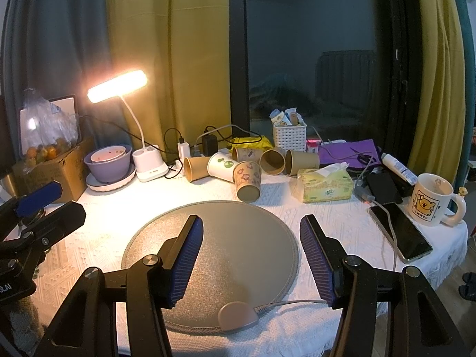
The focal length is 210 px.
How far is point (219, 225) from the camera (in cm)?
40.7
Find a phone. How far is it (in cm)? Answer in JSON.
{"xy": [412, 243], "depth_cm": 28.8}
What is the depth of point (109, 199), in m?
0.478
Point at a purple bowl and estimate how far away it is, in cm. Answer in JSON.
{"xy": [110, 171], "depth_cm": 51.5}
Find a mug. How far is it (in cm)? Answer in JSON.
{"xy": [431, 195], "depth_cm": 30.8}
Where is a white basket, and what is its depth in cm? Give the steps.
Pixel: (291, 137)
Edge pixels: (273, 137), (305, 137)
Size in pixels = 305 − 273 = 32 px
True size ≈ 10.1 cm
Distance from the camera = focal length × true size ÷ size in pixels = 210 × 10.1 ÷ 32 = 66.3 cm
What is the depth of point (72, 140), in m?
0.486
